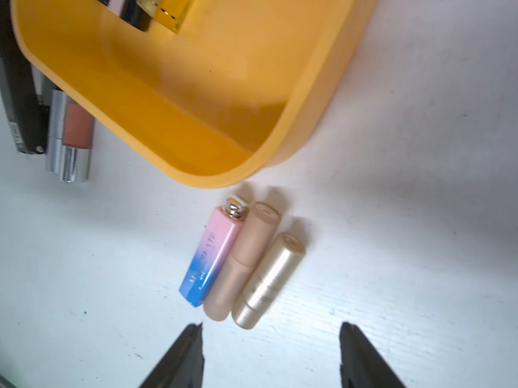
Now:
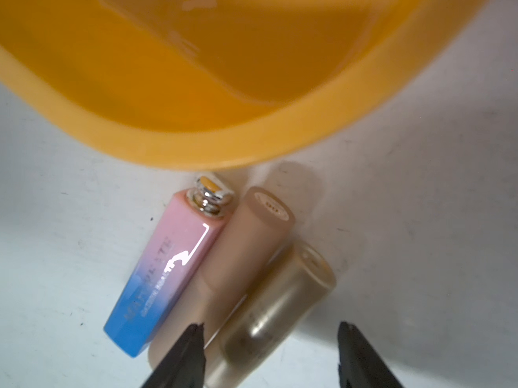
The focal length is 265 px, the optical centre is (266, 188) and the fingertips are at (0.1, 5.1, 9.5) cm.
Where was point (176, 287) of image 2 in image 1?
[219, 263]
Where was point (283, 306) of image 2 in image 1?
[279, 272]
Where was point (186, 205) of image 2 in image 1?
[222, 214]
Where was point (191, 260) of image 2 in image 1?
[225, 245]
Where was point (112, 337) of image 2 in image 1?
[184, 296]
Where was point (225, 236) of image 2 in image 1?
[243, 231]
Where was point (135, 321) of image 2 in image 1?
[197, 285]
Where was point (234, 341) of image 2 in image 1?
[251, 294]
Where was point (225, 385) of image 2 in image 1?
[249, 321]
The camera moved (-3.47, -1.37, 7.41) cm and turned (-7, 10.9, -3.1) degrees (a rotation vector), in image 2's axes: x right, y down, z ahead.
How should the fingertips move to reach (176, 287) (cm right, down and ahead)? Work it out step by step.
Same point in image 1: (219, 263)
Lens distortion: small
Corrected for the turn = (219, 263) rotated by (7, -10.9, 3.1) degrees = (163, 228)
Parallax in y = 228 - 287 = -59 px
Pixels from centre = 228 - 188 = 40 px
Depth = (focal length * move down - pixels from centre * move ahead) / parallax = (265 * (-1.37) - 40 * 7.41) / (-59) = (-363.05 - 296.4) / (-59) = -659.45 / (-59) = 11.2 cm
Right of the camera ~ -3.8 cm
Down from the camera ~ 3.9 cm
From the fingertips = (right, down, depth) - fingertips = (-3.8, 3.9, 11.2) - (0.1, 5.1, 9.5) = (-3.9, -1.2, 1.7) cm
Would closing now pinch that exact spot? no
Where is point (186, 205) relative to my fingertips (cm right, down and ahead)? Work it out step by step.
Same point in image 1: (222, 214)
Lens distortion: small, but non-square pixels can throw off triangulation
Depth ~ 9.7 cm
Right of the camera = (x - centre x) * depth / focal length = (186 - 266) * 9.7 / 265 = -2.9 cm
Down from the camera = (y - centre y) * depth / focal length = (205 - 188) * 9.7 / 265 = 0.6 cm
From the fingertips = (right, down, depth) - fingertips = (-2.9, 0.6, 9.7) - (0.1, 5.1, 9.5) = (-3.0, -4.5, 0.2) cm
Would closing now pinch that exact spot? no
